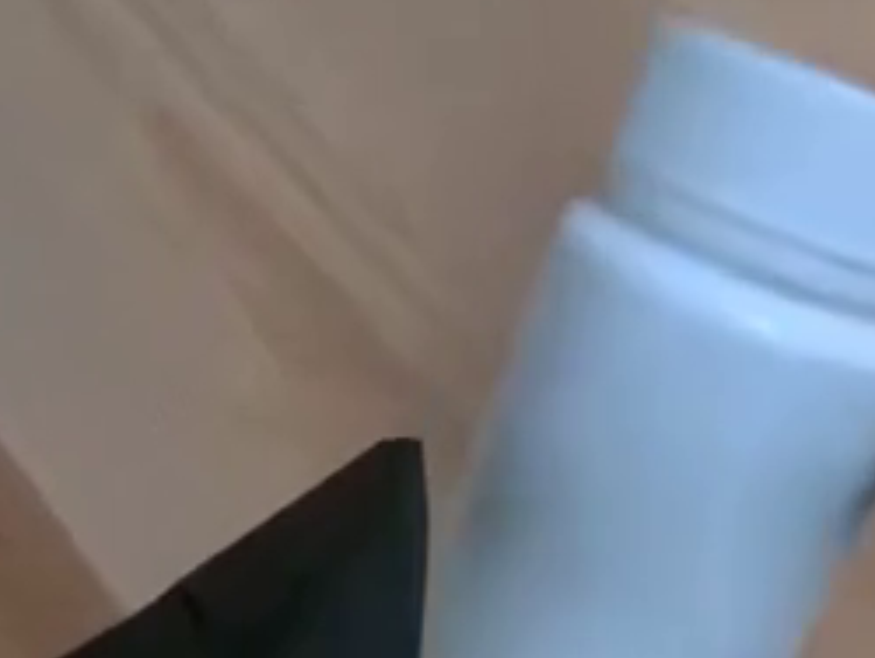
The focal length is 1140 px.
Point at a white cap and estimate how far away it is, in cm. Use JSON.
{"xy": [796, 169], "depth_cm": 9.4}
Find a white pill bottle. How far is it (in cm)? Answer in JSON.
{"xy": [726, 358], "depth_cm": 9.5}
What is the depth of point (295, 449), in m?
0.168
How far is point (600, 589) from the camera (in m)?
0.101
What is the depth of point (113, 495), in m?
0.186
